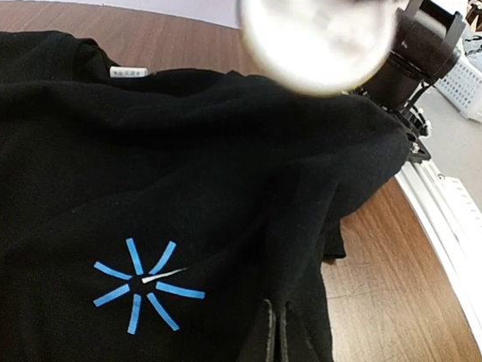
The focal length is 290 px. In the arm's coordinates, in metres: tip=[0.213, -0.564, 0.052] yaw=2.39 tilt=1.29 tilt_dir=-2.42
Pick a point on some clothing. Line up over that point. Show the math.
Clothing: pixel (215, 163)
Going straight down, the gripper lands at: (248, 338)
Gap right in the image ≈ -0.032 m
Gap up in the image ≈ 0.088 m
Image right, in the arm's axes = (cos(yaw), sin(yaw)) = (cos(2.39), sin(2.39)) = (-0.731, 0.683)
Image up, in the arm's axes = (-sin(yaw), cos(yaw)) = (-0.683, -0.731)
Move = gap right · image right + gap up · image up = -0.032 · (-0.731, 0.683) + 0.088 · (-0.683, -0.731) = (-0.037, -0.086) m
Goal = tip + move = (0.213, -0.564) + (-0.037, -0.086) = (0.176, -0.650) m
Length of the move = √((-0.037)² + (-0.086)²) = 0.094 m
Lined up before the move (within 0.02 m)? 0.094 ≥ 0.02, so no
